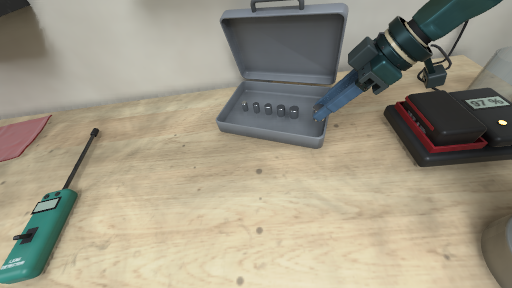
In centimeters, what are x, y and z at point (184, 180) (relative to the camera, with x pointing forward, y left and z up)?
(43.2, 16.1, -8.2)

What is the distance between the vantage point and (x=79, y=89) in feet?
2.143

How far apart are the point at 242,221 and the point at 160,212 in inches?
6.81

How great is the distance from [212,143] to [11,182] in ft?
1.798

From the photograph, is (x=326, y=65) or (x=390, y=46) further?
(x=326, y=65)

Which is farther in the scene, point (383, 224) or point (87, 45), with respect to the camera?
point (87, 45)

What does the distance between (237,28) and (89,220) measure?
1.772 feet

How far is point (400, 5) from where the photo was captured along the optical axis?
48.5 cm

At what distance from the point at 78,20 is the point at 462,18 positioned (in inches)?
30.36

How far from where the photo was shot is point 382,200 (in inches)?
13.44

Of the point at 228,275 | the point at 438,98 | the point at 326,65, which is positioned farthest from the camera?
the point at 326,65

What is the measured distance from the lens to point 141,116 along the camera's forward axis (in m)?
0.618

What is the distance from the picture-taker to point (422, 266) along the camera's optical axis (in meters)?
0.275

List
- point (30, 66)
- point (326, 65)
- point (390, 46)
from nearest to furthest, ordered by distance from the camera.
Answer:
point (390, 46) < point (326, 65) < point (30, 66)

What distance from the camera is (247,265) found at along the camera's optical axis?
1.009 ft

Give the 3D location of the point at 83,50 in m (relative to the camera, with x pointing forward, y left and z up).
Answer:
(0.556, 0.500, 0.271)

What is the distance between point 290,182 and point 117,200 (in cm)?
38.1

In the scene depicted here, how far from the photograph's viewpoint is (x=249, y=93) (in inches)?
23.79

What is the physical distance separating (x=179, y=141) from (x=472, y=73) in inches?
32.06

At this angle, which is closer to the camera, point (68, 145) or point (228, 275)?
point (228, 275)

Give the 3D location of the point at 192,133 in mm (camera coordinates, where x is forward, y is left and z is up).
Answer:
(530, 175, 29)

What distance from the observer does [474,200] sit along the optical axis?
32.0cm

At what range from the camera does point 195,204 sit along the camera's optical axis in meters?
0.390
